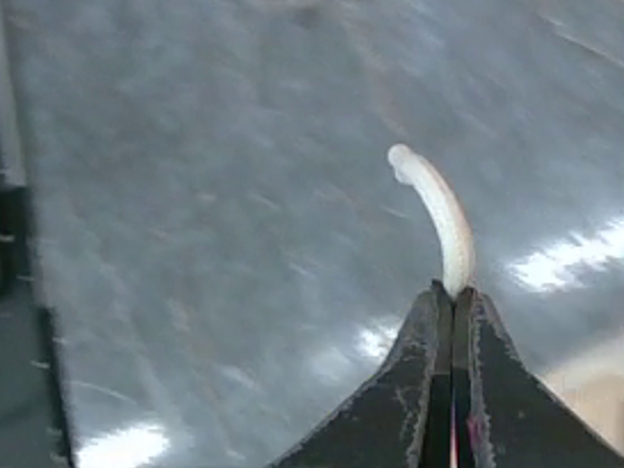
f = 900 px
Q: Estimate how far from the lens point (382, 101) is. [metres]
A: Approximately 0.366 metres.
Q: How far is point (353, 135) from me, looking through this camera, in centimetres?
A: Approximately 37.0 centimetres.
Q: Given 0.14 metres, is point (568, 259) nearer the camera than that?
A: No.
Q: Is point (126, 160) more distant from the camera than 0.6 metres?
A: No.
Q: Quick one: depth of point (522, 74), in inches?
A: Approximately 13.3 inches.
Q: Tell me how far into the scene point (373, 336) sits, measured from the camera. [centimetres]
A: Approximately 34.9 centimetres.
